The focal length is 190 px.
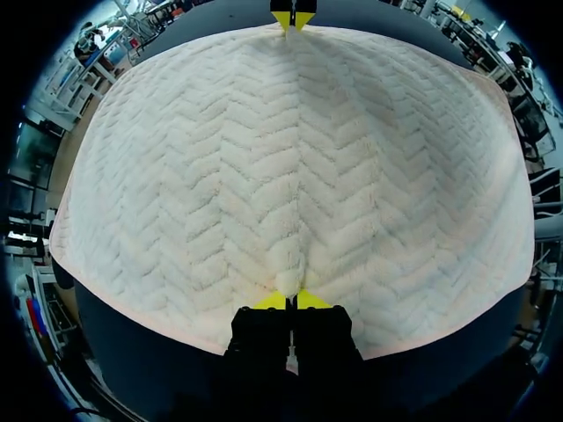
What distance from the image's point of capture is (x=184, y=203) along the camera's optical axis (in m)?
0.110

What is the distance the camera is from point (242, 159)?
0.109m

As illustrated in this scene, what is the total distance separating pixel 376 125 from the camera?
10.8 centimetres

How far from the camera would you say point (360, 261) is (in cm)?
10.3

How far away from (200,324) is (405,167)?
17.5 cm

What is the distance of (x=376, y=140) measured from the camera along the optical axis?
4.17 inches

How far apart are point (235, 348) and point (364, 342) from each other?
0.086 m

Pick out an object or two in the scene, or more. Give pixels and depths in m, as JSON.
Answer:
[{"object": "towel", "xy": [291, 175], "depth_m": 0.106}]

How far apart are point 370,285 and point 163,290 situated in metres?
0.142

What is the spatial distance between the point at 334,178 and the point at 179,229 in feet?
0.341

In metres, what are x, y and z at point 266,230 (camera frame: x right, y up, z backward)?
(-0.013, -0.007, -0.107)

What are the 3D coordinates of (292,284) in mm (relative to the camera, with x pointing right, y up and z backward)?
(2, -38, -101)

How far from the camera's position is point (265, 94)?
113 mm

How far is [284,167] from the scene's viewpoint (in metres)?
0.106

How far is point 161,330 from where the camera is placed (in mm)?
101
